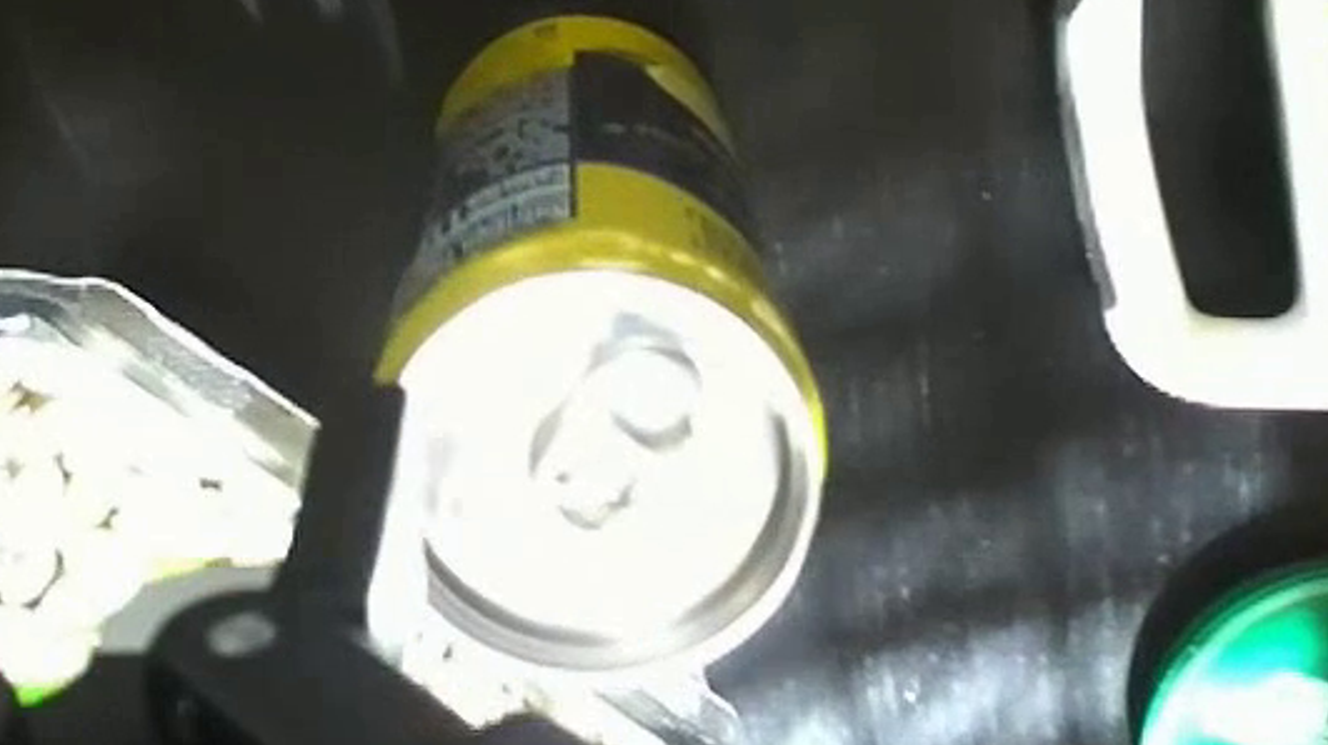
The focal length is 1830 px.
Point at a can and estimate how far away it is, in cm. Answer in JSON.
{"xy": [613, 451], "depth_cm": 21.9}
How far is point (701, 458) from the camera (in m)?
0.220
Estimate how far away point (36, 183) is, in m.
0.360
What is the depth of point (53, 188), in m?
0.361
